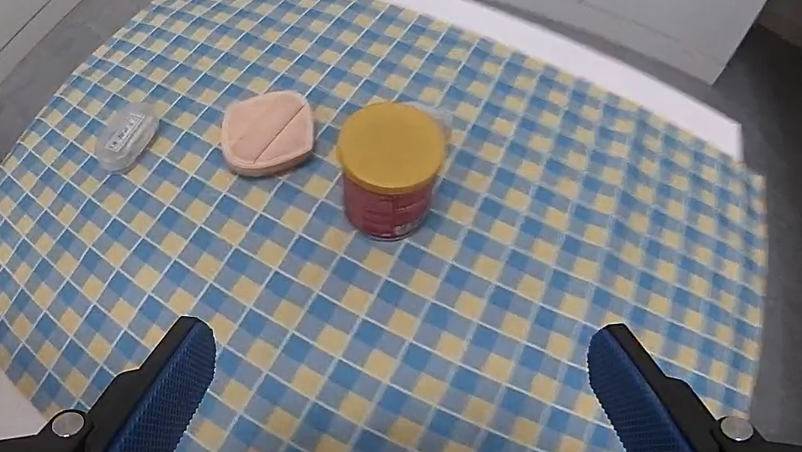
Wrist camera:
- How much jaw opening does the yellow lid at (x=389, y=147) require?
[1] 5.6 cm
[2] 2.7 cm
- 1
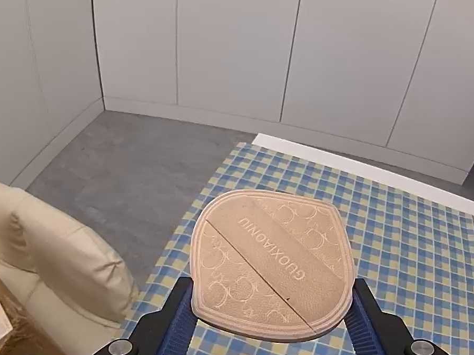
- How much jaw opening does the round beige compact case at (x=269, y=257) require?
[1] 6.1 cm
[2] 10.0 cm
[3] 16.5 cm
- 1
